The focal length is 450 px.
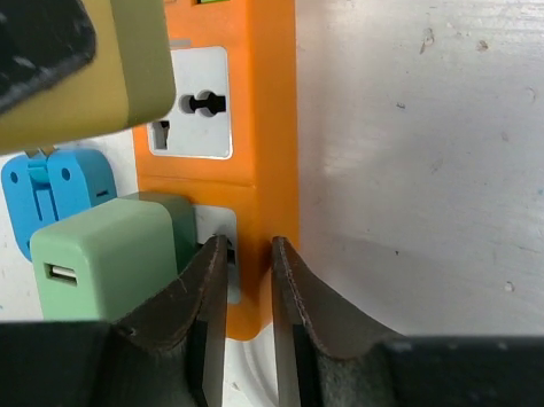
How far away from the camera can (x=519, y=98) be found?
4.93 inches

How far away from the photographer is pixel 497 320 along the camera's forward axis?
144mm

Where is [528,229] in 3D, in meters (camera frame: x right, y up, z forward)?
(0.074, -0.008, 0.133)

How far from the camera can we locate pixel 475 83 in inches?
5.08

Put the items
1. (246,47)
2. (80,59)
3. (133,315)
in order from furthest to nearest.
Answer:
(246,47) > (133,315) > (80,59)

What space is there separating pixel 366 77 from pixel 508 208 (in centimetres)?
5.8

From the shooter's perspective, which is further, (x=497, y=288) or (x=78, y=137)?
(x=497, y=288)

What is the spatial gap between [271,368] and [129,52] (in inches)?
6.20

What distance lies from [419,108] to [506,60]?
2.6cm

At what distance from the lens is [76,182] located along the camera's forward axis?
196 mm

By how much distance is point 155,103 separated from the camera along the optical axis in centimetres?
7.2

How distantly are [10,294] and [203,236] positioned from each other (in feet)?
0.64

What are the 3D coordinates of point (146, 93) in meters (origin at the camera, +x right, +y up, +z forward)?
(-0.020, 0.017, 0.070)

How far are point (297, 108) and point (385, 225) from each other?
0.162 ft

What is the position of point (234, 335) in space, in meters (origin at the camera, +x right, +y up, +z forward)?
(-0.013, -0.045, 0.154)

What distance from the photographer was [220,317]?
11.9 centimetres

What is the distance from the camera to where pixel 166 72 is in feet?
0.24

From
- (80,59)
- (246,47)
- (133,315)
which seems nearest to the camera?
(80,59)

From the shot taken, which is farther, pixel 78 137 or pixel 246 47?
pixel 246 47

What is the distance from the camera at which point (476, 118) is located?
131 mm

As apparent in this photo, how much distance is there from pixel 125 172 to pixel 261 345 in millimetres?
97

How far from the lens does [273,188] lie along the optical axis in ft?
0.47
